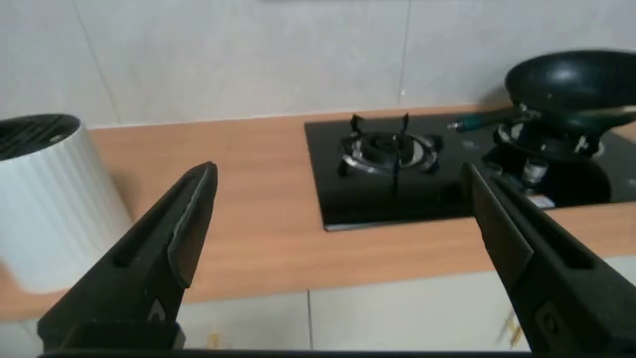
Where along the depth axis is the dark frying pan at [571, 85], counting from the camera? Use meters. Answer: 0.716 meters
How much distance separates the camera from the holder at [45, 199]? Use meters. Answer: 0.374 meters
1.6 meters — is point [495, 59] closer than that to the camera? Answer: Yes
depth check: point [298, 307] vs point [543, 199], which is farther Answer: Point [543, 199]
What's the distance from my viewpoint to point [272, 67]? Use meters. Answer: 0.858 meters
